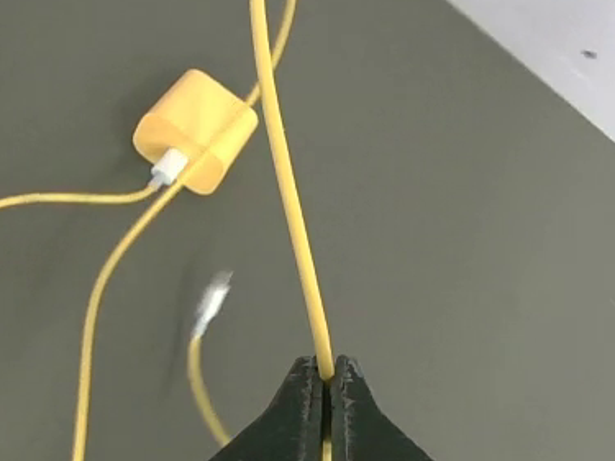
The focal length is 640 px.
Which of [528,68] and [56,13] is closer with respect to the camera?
[56,13]

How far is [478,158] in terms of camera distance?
1.300ft

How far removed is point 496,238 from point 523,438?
11.8 cm

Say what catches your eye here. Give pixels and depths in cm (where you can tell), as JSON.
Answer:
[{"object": "thin yellow cable", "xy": [291, 209]}, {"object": "yellow adapter", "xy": [195, 132], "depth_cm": 29.6}]

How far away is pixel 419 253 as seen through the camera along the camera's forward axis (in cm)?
36.0

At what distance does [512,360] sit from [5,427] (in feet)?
0.87

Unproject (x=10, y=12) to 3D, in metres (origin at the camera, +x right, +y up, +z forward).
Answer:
(-0.140, 0.102, 0.314)

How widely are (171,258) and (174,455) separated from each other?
0.09 meters

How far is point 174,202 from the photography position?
1.035ft

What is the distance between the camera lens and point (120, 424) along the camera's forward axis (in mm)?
276

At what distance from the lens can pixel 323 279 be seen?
1.092 ft

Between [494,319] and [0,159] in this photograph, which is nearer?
[0,159]

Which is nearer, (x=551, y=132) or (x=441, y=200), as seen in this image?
(x=441, y=200)

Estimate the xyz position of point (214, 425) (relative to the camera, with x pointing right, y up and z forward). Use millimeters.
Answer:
(-43, -90, 289)

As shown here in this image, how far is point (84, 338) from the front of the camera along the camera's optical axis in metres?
0.28

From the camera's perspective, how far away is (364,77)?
0.38 metres

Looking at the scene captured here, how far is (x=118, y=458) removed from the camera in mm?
271

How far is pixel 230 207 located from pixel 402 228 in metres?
0.10
